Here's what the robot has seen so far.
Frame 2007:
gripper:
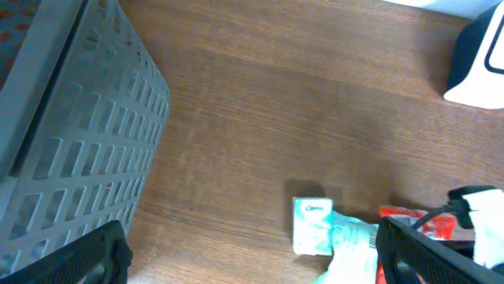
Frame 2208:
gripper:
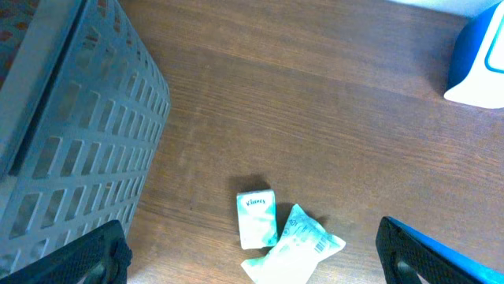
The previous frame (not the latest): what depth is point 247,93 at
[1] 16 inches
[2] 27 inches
[1] 16 inches
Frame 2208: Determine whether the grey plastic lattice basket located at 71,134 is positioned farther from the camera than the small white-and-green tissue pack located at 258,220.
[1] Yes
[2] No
[2] No
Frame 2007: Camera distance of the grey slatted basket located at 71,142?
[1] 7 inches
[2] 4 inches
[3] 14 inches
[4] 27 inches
[1] 7 inches
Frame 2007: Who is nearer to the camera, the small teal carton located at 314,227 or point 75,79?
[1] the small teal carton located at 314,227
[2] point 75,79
[2] point 75,79
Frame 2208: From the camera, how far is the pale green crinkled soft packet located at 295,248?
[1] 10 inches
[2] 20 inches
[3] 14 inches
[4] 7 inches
[3] 14 inches
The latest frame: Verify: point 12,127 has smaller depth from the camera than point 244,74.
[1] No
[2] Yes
[2] Yes
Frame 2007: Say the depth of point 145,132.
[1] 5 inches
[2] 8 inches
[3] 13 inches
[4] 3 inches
[3] 13 inches
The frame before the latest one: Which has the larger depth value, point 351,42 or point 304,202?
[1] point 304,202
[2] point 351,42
[2] point 351,42
